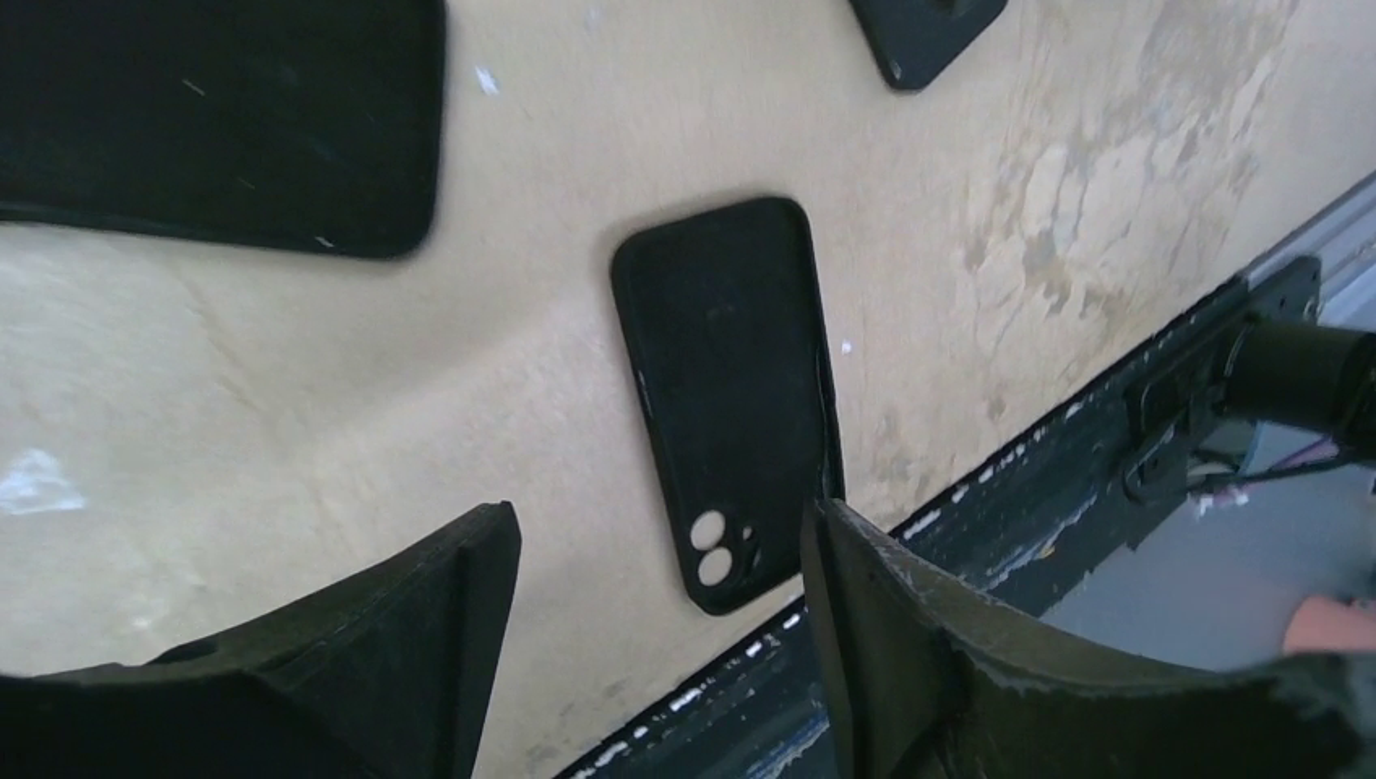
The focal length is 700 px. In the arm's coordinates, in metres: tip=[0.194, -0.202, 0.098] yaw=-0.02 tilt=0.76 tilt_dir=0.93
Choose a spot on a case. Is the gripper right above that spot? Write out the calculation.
Case: pixel (731, 375)
Going straight down, the gripper lands at: (536, 414)
Gap right in the image ≈ 0.071 m
Gap up in the image ≈ 0.006 m
Image right, in the arm's axes = (cos(yaw), sin(yaw)) = (cos(-0.02), sin(-0.02)) = (1.000, -0.020)
Image up, in the arm's axes = (-sin(yaw), cos(yaw)) = (0.020, 1.000)
Move = gap right × image right + gap up × image up = 0.071 × (1.000, -0.020) + 0.006 × (0.020, 1.000) = (0.071, 0.005) m
Goal = tip + move = (0.194, -0.202) + (0.071, 0.005) = (0.265, -0.197) m
Length of the move = √(0.071² + 0.005²) = 0.071 m
Lined up (within 0.02 m)? 0.071 ≥ 0.02, so no
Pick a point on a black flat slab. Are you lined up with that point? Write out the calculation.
Black flat slab: pixel (211, 116)
Going straight down, the gripper lands at: (536, 414)
Gap right in the image ≈ -0.077 m
Gap up in the image ≈ 0.084 m
Image right, in the arm's axes = (cos(yaw), sin(yaw)) = (cos(-0.02), sin(-0.02)) = (1.000, -0.020)
Image up, in the arm's axes = (-sin(yaw), cos(yaw)) = (0.020, 1.000)
Move = gap right × image right + gap up × image up = -0.077 × (1.000, -0.020) + 0.084 × (0.020, 1.000) = (-0.075, 0.086) m
Goal = tip + move = (0.194, -0.202) + (-0.075, 0.086) = (0.119, -0.116) m
Length of the move = √((-0.075)² + 0.086²) = 0.114 m
Lined up (within 0.02 m)? 0.114 ≥ 0.02, so no
